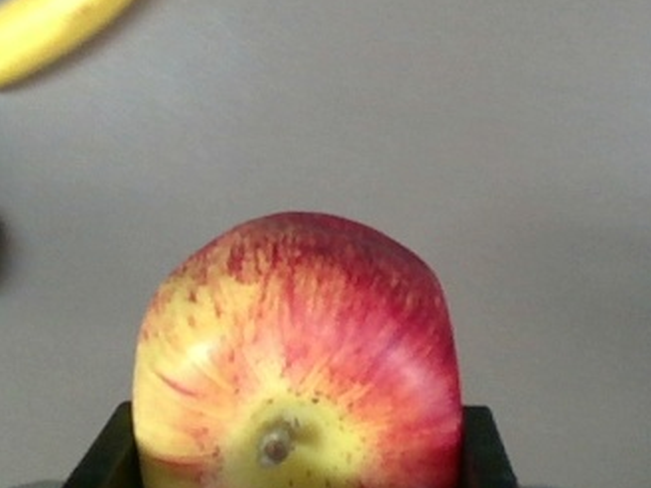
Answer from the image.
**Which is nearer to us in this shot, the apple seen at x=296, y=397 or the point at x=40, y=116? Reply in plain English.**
In this photo, of the apple seen at x=296, y=397 and the point at x=40, y=116, the one closer to the camera is the apple seen at x=296, y=397.

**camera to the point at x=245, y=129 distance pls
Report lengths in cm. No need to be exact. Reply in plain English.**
Along the camera's viewing axis, the point at x=245, y=129 is 45 centimetres out.

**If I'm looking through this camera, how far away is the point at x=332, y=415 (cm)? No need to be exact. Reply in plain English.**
Seen from the camera, the point at x=332, y=415 lies at a depth of 13 centimetres.

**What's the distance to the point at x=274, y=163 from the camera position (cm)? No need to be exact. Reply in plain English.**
The distance between the camera and the point at x=274, y=163 comes out to 45 centimetres.

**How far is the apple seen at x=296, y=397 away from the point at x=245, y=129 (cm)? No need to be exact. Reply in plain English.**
The direct distance between the apple seen at x=296, y=397 and the point at x=245, y=129 works out to 33 centimetres.

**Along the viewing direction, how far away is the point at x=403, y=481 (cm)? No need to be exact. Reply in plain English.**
The distance between the lens and the point at x=403, y=481 is 14 centimetres.

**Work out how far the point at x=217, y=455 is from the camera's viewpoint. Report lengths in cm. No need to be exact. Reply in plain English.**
Looking through the camera, the point at x=217, y=455 is about 14 centimetres away.

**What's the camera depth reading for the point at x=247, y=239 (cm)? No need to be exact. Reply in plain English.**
Measured from the camera, the point at x=247, y=239 is 15 centimetres away.

